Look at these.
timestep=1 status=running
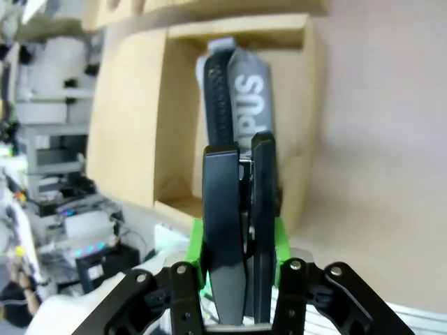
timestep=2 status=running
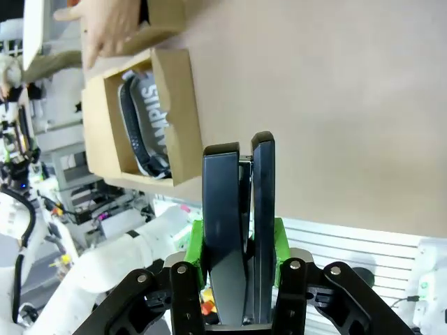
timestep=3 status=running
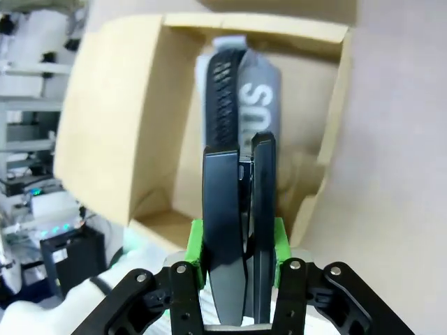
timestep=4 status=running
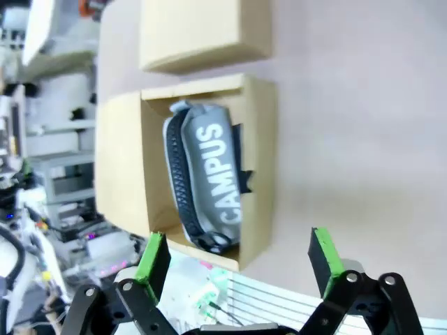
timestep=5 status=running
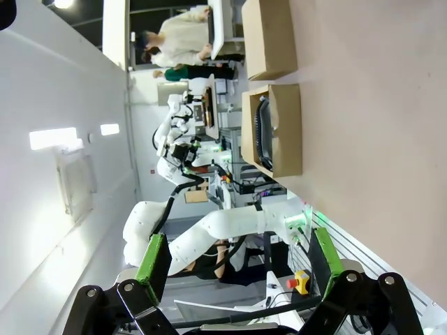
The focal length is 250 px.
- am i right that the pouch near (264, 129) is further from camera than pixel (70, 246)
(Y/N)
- N
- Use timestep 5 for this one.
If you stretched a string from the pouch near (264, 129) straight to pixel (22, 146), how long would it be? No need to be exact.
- Straight line: 209 centimeters.
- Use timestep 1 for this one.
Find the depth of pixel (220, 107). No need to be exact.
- 25 centimeters.
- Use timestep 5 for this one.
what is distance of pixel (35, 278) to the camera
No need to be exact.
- 158 centimeters, roughly.
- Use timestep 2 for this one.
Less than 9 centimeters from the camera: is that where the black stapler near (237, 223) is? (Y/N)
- N
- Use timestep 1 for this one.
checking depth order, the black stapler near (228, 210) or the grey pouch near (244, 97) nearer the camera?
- The black stapler, it seems.
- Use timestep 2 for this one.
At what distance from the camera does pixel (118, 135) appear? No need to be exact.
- Around 53 centimeters.
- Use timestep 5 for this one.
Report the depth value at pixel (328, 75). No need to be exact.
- Maybe 47 centimeters.
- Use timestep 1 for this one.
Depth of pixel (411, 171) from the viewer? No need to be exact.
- Close to 24 centimeters.
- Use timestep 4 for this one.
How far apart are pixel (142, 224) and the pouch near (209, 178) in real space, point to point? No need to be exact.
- Best guess: 16 centimeters.
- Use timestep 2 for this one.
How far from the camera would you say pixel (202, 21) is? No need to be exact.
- Roughly 40 centimeters.
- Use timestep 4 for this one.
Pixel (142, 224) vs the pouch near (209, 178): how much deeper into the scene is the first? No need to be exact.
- 6 centimeters more distance.
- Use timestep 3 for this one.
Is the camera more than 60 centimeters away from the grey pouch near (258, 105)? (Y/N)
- N
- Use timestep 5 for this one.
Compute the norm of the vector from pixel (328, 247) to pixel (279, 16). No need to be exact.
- Looks like 65 centimeters.
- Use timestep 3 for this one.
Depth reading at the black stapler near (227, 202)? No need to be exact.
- Around 12 centimeters.
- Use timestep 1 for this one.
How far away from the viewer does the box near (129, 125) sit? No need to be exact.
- About 35 centimeters from the camera.
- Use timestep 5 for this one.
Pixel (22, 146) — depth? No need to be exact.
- The camera is 169 centimeters from pixel (22, 146).
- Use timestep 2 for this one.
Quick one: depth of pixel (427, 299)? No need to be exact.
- I'd say 36 centimeters.
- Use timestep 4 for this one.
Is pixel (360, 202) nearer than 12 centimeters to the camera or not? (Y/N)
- N
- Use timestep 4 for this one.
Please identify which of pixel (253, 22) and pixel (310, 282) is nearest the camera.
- I'd say pixel (253, 22).
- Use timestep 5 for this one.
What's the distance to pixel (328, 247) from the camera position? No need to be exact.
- It's roughly 11 centimeters from the lens.
